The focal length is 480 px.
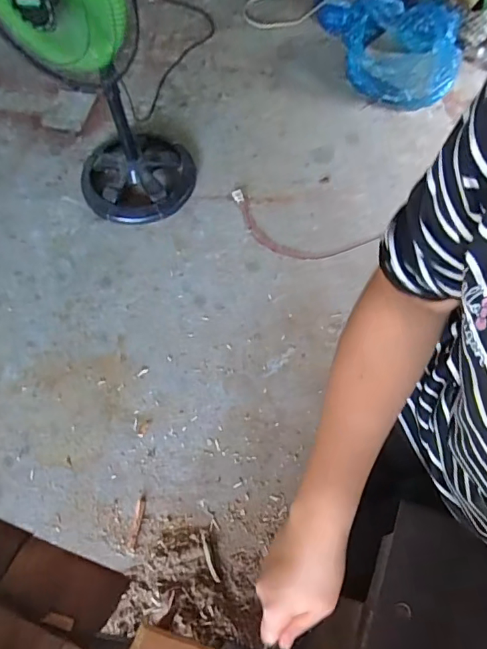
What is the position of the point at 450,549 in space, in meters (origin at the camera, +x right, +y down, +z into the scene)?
(0.215, 0.236, 0.455)

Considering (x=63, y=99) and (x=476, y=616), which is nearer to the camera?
(x=476, y=616)

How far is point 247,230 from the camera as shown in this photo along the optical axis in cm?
177.7

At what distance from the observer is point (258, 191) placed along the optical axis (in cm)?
191.6

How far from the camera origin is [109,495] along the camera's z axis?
4.286 ft

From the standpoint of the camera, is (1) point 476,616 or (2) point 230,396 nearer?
(1) point 476,616

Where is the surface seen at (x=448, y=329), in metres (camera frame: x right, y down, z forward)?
(0.197, 0.011, 0.459)

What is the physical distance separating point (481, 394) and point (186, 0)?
8.915 feet

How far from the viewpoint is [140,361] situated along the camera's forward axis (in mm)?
1517

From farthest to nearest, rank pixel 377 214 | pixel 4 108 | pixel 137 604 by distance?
pixel 4 108 > pixel 377 214 > pixel 137 604

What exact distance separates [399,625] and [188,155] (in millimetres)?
1823

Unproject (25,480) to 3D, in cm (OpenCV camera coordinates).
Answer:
(-62.5, 46.2, 133.9)

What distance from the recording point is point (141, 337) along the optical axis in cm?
156.1

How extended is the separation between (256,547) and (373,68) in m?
1.87

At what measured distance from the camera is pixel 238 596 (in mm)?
1150

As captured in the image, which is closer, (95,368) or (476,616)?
(476,616)

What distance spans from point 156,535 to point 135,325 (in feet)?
2.19

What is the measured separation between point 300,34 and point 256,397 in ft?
5.91

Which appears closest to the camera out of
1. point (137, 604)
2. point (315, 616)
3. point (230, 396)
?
point (315, 616)

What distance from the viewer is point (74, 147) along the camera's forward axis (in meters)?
2.00

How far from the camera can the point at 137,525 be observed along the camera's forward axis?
4.122 ft

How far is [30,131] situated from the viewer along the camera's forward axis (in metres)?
2.05

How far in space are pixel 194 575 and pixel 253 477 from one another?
31.1cm
